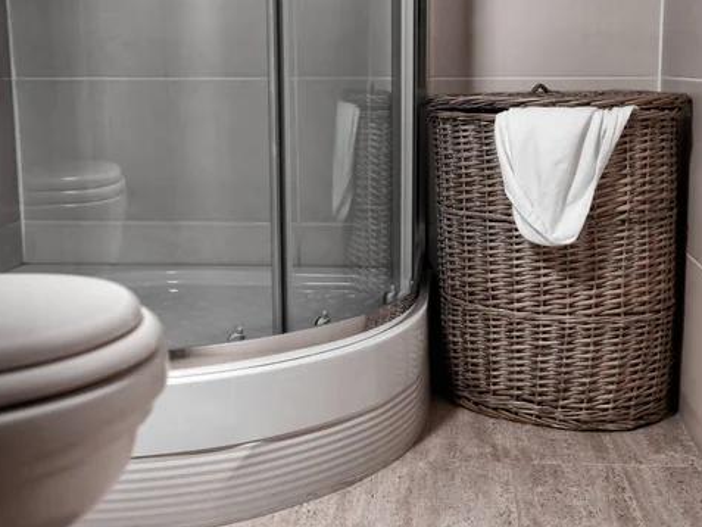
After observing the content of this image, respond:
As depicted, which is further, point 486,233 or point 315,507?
point 486,233

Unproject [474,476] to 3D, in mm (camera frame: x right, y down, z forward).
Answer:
(195, 335, 1546)

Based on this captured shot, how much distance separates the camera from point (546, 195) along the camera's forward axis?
62.4 inches

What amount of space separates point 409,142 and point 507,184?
27 cm

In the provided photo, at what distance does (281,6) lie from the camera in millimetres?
1443

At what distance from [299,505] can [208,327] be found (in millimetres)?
296

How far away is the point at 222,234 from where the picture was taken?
165 centimetres

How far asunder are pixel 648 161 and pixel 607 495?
0.56 meters

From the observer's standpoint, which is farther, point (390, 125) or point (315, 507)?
point (390, 125)

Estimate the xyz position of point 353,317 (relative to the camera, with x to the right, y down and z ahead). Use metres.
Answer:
(0.00, 0.09, 1.56)

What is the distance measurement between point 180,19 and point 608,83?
886mm

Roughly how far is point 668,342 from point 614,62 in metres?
0.60

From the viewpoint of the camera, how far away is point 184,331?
145 cm

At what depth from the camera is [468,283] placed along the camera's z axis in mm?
1783

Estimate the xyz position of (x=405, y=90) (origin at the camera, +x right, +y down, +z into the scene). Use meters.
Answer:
(0.10, -0.32, 1.80)

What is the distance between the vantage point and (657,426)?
176cm

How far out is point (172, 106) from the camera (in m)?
1.64

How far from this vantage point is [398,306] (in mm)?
1690

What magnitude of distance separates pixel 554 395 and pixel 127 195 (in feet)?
2.68

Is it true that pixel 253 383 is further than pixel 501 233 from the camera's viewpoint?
No

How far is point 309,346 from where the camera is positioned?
1483 mm
